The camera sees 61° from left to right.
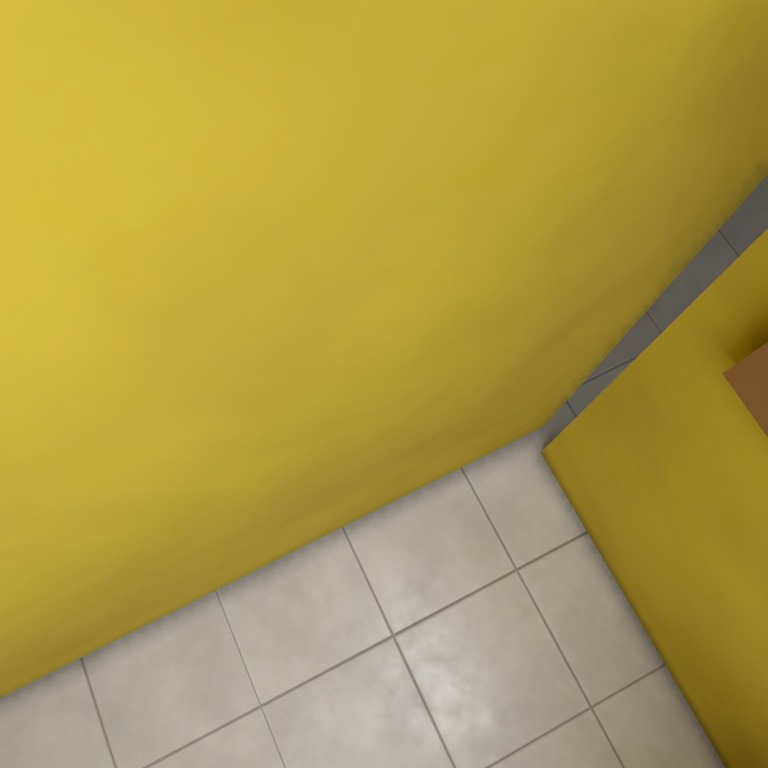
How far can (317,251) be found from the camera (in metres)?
0.373

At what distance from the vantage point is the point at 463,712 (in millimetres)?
1308

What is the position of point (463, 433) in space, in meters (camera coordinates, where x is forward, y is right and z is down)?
(1.103, 0.136, 0.085)

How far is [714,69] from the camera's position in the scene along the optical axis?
0.400 m

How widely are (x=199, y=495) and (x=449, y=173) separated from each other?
1.555 feet

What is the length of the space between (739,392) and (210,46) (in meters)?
0.646

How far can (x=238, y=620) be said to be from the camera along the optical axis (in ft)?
4.477

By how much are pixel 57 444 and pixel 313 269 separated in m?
0.215

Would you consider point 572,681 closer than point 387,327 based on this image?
No

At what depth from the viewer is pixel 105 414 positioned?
1.410ft

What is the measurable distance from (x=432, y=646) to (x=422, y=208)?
1166mm

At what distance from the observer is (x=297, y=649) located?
52.99 inches

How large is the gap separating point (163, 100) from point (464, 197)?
0.683 ft

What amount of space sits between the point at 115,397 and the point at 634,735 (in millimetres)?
1309

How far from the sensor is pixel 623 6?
0.307 metres

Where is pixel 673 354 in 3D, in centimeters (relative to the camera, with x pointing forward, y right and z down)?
(83.4, 37.4, -3.8)

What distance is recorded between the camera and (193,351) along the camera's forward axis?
0.410 meters

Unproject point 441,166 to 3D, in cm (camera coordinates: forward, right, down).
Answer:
(35.5, 3.2, -12.0)

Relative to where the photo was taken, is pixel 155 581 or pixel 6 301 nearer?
pixel 6 301

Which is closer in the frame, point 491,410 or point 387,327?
point 387,327

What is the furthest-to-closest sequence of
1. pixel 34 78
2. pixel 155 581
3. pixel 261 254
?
1. pixel 155 581
2. pixel 261 254
3. pixel 34 78

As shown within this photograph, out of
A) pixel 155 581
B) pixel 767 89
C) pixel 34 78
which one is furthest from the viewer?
pixel 155 581

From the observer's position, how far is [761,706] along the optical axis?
40.44 inches
